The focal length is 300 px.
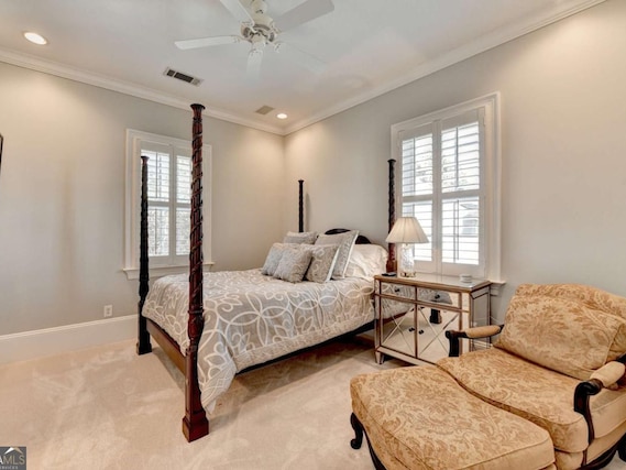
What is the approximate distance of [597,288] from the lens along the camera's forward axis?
2.02 metres

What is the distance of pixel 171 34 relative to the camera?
2.55 meters

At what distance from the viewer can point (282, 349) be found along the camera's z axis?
2209 millimetres

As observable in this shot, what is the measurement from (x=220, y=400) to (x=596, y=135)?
326 cm

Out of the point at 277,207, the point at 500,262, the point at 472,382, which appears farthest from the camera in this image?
the point at 277,207

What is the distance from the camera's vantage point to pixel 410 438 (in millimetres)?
1189

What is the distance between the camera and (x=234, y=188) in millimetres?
4290

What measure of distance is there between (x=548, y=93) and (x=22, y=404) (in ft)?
14.6

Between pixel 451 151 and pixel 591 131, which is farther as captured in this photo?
pixel 451 151

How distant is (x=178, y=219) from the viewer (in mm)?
3743

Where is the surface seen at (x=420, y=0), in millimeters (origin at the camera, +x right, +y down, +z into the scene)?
(781, -1702, 2208)

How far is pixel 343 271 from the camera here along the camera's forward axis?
10.0 ft

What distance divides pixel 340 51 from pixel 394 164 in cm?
122

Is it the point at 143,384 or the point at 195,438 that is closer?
the point at 195,438

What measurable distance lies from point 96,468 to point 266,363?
104 cm

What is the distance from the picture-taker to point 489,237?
2620 mm

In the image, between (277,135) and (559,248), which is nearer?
(559,248)

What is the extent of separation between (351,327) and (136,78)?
346cm

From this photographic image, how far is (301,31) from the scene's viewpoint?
2.52m

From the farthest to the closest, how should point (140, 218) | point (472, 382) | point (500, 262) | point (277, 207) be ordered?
point (277, 207) > point (140, 218) > point (500, 262) > point (472, 382)

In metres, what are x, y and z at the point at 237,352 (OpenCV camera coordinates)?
(-0.50, 0.77, 1.97)

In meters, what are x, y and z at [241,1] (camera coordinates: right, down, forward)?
(-0.52, -1.69, 2.17)

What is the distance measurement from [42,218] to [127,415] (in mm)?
2201
